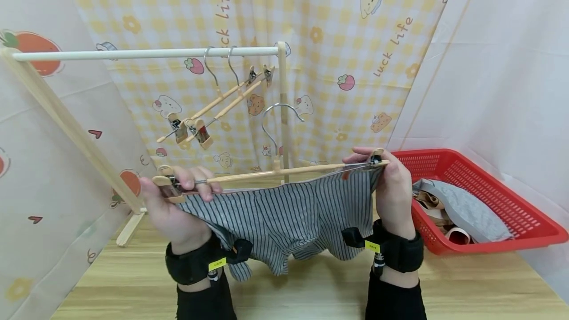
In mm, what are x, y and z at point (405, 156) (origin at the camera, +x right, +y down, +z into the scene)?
(384, -13, 676)

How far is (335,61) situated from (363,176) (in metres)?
0.33

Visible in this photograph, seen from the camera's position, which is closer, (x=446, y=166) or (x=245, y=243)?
(x=245, y=243)

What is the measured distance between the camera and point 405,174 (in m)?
0.28

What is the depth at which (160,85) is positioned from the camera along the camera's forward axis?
0.52 meters

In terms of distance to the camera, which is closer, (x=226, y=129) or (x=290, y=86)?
(x=290, y=86)

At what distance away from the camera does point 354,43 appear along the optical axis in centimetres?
45.6

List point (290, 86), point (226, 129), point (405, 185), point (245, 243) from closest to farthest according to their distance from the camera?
point (405, 185) < point (245, 243) < point (290, 86) < point (226, 129)

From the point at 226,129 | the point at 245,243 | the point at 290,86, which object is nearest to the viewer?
the point at 245,243

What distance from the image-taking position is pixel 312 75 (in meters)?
0.52

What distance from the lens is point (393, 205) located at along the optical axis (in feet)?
0.86

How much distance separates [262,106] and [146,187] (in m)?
0.44

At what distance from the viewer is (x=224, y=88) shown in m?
0.52

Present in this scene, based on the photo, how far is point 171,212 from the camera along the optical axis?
0.23m

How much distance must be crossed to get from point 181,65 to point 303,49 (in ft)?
0.98

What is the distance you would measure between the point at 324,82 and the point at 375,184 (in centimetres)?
31.8

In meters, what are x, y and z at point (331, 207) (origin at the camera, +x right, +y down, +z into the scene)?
(0.069, 0.085, 0.331)

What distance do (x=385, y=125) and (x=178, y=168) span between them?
0.59 m

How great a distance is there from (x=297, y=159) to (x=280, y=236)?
1.252 ft

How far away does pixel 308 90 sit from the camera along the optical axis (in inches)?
22.09

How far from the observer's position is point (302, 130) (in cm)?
64.0

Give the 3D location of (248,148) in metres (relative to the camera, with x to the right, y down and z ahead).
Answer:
(-0.124, -0.040, 0.653)

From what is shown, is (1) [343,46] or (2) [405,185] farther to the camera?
(1) [343,46]
